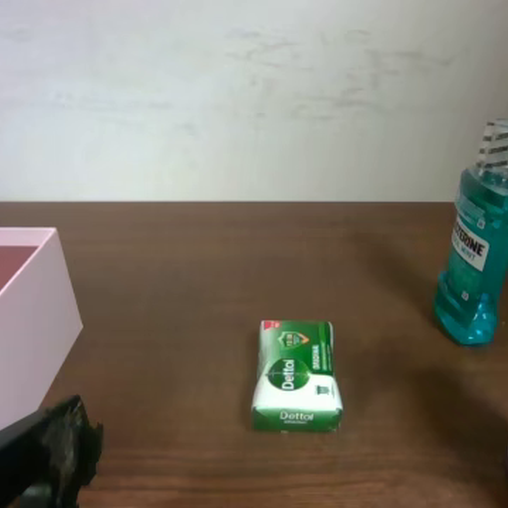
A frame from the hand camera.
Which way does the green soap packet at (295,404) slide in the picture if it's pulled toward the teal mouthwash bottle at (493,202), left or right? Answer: right
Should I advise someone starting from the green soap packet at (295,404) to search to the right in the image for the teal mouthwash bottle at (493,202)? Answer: yes
